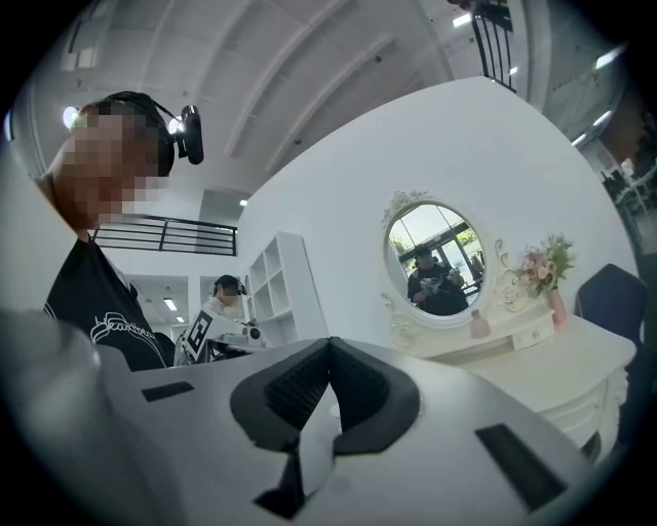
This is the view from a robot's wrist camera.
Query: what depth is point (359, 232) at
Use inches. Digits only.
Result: 38.2
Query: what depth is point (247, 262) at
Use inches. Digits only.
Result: 96.1
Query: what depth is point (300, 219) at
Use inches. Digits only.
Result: 57.5
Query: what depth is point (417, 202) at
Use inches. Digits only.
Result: 27.4
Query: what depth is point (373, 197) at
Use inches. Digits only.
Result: 35.5
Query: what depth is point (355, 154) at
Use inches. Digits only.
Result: 40.1
